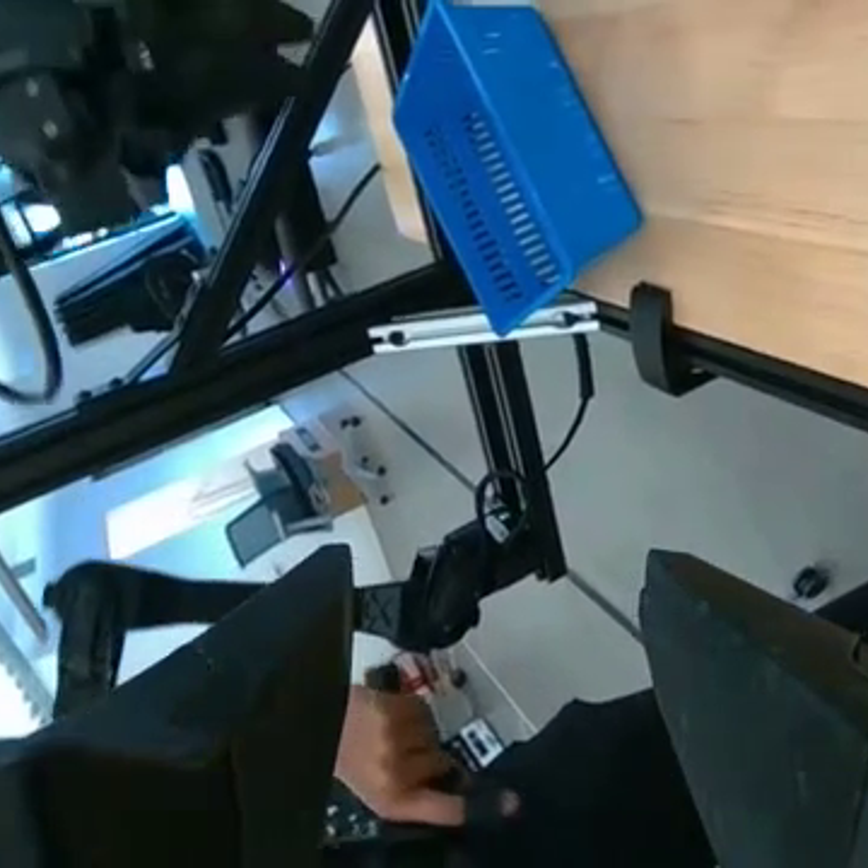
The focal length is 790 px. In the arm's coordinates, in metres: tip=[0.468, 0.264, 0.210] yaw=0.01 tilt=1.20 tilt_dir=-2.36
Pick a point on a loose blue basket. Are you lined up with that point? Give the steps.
Loose blue basket: at (512, 145)
Spot straight below the gripper: right of the picture
Offset right in the picture: about -0.228 m
Offset up in the picture: about -0.157 m
Picture right, in the arm's axes = (cos(yaw), sin(yaw)) = (cos(0.01), sin(0.01)) = (1.000, 0.010)
Picture up, in the arm's axes = (-sin(yaw), cos(yaw)) = (-0.010, 1.000)
Move = offset right * picture right + offset up * picture up = -0.228 * (1.000, 0.010) + (-0.157) * (-0.010, 1.000) = (-0.226, -0.159) m
Target = tip + move = (0.468, 0.264) + (-0.226, -0.159) = (0.242, 0.105) m
Distance to move = sqrt((-0.226)^2 + (-0.159)^2) = 0.276 m
Lined up (within 0.02 m)? 0.276 >= 0.02, so no
